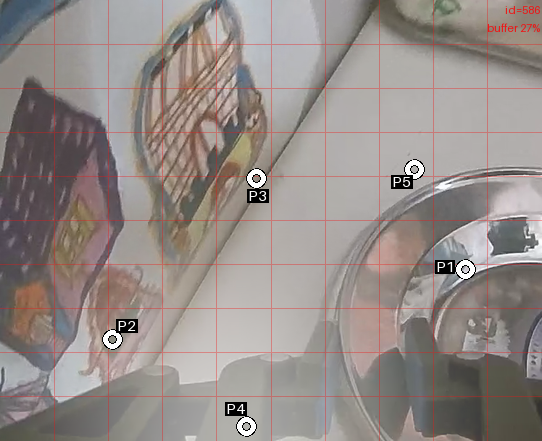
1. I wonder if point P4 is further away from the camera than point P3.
Nope.
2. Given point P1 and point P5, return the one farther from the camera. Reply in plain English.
Point P5 sits farther back.
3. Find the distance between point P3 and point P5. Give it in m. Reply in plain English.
Roughly 0.088 meters in a straight line.
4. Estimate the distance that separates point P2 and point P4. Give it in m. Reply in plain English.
Around 0.107 meters.
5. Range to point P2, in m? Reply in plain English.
I'd estimate 0.173 meters.
